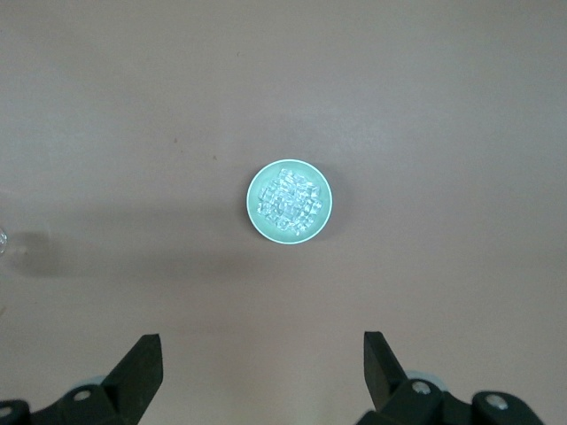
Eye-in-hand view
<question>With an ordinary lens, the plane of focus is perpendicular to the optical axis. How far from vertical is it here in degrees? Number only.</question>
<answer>81</answer>
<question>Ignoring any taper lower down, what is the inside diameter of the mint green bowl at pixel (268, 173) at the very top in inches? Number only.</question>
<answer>5.0</answer>
